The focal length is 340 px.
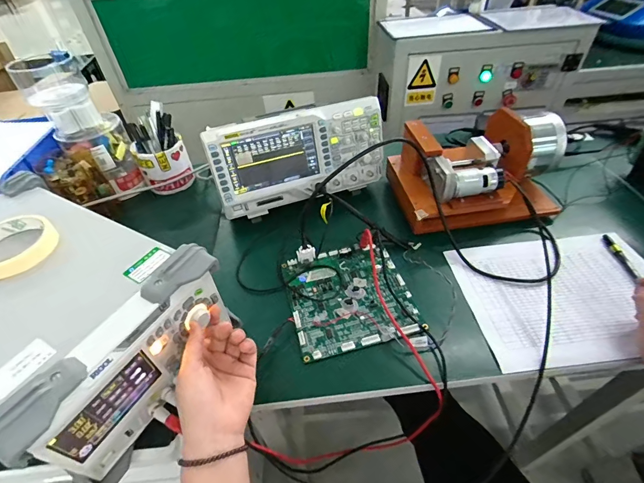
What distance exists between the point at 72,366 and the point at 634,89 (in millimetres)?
1732

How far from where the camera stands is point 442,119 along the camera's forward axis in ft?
3.91

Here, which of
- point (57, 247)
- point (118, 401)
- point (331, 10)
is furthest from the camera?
point (331, 10)

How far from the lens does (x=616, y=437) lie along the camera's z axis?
0.84 m

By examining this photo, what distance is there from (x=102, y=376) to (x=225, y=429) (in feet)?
0.41

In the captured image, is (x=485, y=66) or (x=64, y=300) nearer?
(x=64, y=300)

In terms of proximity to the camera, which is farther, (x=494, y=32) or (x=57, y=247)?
(x=494, y=32)

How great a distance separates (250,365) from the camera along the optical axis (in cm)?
38.7

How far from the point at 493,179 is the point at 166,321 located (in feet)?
1.70

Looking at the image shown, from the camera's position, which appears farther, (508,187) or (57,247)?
(508,187)

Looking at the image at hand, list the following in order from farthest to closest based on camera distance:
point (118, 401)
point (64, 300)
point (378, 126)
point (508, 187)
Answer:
point (378, 126)
point (508, 187)
point (64, 300)
point (118, 401)

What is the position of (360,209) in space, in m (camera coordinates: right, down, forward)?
(0.082, -0.067, 0.711)

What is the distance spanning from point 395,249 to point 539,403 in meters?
0.86

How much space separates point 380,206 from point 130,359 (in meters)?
0.51

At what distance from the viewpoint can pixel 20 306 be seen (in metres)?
0.38

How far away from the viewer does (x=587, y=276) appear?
0.51 m

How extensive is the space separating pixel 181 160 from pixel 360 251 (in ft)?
1.48

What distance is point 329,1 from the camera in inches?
66.97

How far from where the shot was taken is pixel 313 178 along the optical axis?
2.089ft

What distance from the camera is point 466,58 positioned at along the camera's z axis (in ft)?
3.71

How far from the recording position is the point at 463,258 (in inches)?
21.78

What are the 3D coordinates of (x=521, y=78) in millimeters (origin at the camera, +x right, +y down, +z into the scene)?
(638, -520, 1084)

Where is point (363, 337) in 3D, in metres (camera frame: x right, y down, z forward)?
(0.058, 0.132, 0.468)
